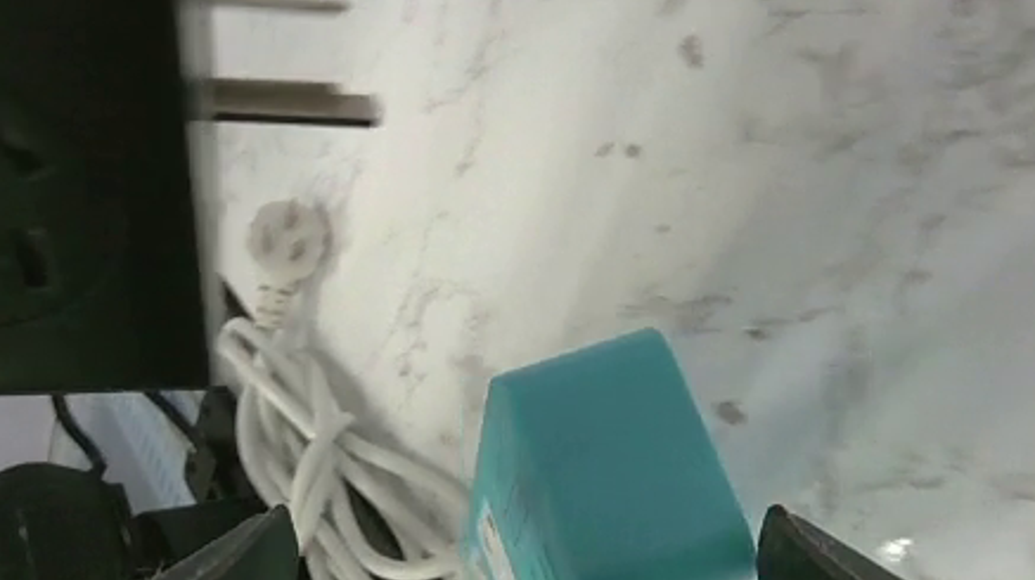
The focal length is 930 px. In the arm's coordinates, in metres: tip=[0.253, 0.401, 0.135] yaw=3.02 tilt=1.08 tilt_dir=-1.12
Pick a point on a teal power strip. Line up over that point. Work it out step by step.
Teal power strip: pixel (600, 488)
Going straight down, the gripper lands at: (572, 528)
Error right in the image ≈ 0.001 m
Error up in the image ≈ 0.006 m
Image right, in the arm's axes = (cos(yaw), sin(yaw)) = (cos(3.02), sin(3.02)) = (-0.993, 0.121)
Image up, in the arm's axes = (-sin(yaw), cos(yaw)) = (-0.121, -0.993)
Move = error right × image right + error up × image up = 0.001 × (-0.993, 0.121) + 0.006 × (-0.121, -0.993) = (-0.002, -0.006) m
New position = tip + move = (0.253, 0.401) + (-0.002, -0.006) = (0.251, 0.395) m
Length of the move = √((-0.002)² + (-0.006)²) = 0.006 m
Lined up before the move (within 0.02 m)? 0.006 < 0.02, so yes
